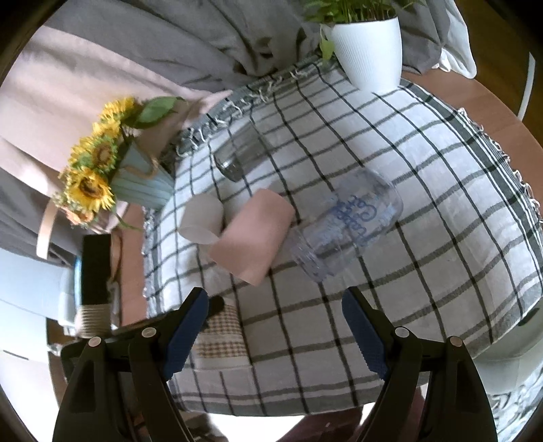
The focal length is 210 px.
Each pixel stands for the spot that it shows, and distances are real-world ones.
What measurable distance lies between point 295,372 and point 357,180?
0.230 meters

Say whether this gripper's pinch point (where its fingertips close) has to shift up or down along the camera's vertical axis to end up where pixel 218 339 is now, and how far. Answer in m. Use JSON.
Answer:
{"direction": "down", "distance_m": 0.093}

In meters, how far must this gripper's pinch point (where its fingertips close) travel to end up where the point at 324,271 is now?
0.084

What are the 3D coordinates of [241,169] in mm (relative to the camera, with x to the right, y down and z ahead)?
(-57, -111, 346)

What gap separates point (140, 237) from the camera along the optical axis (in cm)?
48.8

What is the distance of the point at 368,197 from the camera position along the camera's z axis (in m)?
0.179

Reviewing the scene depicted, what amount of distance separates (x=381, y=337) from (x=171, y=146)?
1.950 feet

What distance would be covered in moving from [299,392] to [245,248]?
0.627 feet

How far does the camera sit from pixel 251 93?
415 millimetres

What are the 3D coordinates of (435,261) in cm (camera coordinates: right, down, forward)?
(18.2, 3.2, 18.4)

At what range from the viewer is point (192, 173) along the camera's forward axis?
450mm

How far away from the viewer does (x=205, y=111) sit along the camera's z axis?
46.3 centimetres

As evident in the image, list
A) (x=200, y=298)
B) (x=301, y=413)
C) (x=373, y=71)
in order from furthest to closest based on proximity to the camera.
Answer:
(x=373, y=71) → (x=301, y=413) → (x=200, y=298)

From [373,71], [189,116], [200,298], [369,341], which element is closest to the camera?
[369,341]

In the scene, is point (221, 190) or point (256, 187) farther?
point (221, 190)

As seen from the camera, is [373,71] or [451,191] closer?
[451,191]

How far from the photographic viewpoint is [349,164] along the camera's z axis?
0.910 feet

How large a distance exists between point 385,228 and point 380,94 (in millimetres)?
291

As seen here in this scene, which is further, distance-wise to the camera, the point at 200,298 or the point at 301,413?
the point at 301,413

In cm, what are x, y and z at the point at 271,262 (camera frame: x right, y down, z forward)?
(-0.4, 3.5, 25.4)

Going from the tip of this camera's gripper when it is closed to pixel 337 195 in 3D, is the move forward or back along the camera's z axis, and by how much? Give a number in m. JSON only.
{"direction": "forward", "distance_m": 0.068}

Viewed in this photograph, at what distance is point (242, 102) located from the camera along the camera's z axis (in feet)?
1.398

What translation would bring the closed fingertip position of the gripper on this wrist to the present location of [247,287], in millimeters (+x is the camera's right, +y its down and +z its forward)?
(-39, 38, 156)

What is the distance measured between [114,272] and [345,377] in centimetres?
66.0

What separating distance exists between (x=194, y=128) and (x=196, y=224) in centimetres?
32.8

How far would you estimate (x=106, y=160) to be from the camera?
254 mm

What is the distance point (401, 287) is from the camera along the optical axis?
19.6 cm
